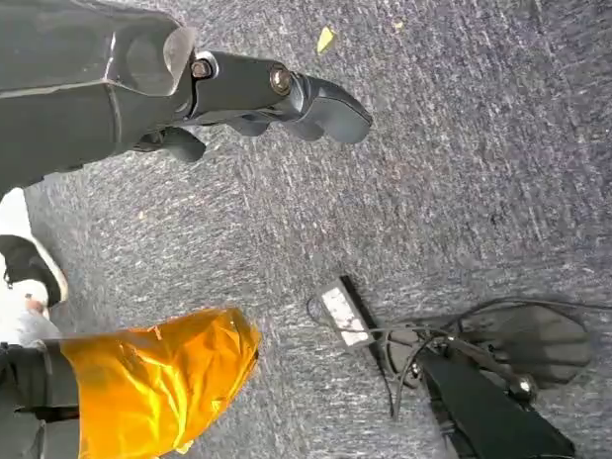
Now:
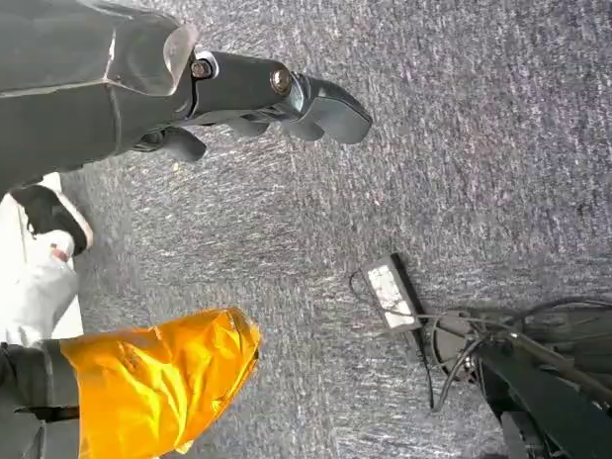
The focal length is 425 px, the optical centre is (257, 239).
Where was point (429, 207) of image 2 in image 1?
[369, 230]
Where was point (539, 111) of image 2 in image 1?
[447, 137]
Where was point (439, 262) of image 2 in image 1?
[384, 280]
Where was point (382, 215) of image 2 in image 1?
[329, 241]
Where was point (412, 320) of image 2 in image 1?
[366, 335]
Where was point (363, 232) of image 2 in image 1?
[315, 260]
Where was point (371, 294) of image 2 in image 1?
[328, 316]
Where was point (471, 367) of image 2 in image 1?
[418, 373]
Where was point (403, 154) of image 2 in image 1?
[341, 185]
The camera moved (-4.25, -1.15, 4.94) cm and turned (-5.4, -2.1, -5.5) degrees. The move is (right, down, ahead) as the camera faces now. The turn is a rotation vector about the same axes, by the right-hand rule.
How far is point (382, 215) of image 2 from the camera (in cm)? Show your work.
Match in image 1: (329, 241)
Lens distortion: small
With the camera's turn undone = (329, 241) rotated by (5.4, 2.1, 5.5) degrees = (347, 209)
Parallax in x = 347 - 382 = -35 px
Pixels from centre = 347 - 257 = 90 px
Depth = (focal length * move right - pixels from centre * move ahead) / parallax = (425 * (-4.25) - 90 * 4.94) / (-35) = (-1806.25 - 444.6) / (-35) = -2250.85 / (-35) = 64.3 cm
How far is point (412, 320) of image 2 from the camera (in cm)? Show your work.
Match in image 1: (366, 335)
Lens distortion: small
With the camera's turn undone = (366, 335) rotated by (5.4, 2.1, 5.5) degrees = (373, 305)
Parallax in x = 373 - 412 = -39 px
Pixels from centre = 373 - 257 = 116 px
Depth = (focal length * move right - pixels from centre * move ahead) / parallax = (425 * (-4.25) - 116 * 4.94) / (-39) = (-1806.25 - 573.04) / (-39) = -2379.29 / (-39) = 61.0 cm
